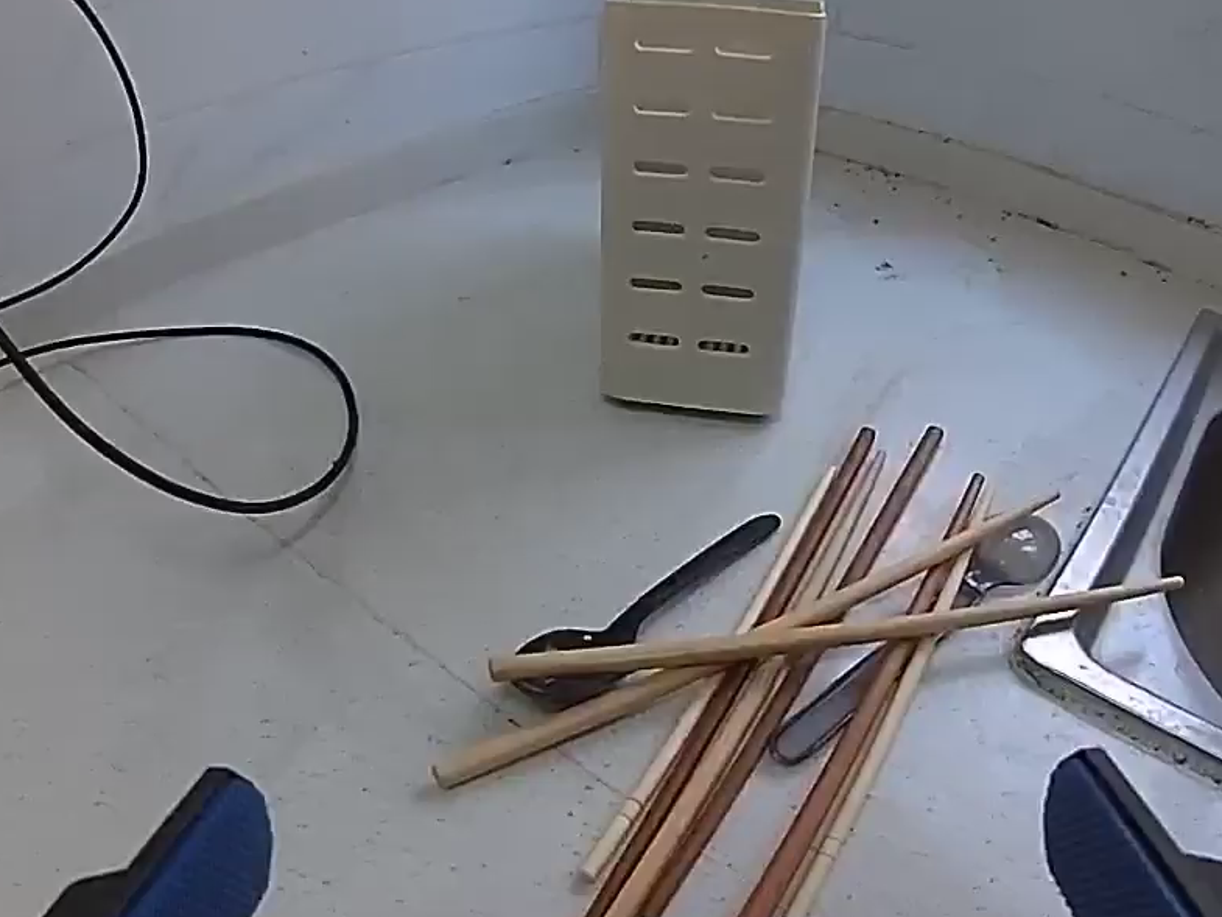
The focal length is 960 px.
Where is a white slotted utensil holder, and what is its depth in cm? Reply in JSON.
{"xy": [705, 67], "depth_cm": 30.9}
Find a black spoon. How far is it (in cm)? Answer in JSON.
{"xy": [559, 693], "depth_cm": 26.9}
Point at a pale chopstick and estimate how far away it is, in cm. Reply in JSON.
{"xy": [783, 637], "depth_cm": 28.2}
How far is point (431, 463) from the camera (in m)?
0.367
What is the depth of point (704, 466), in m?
0.373
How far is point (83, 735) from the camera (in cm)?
24.9
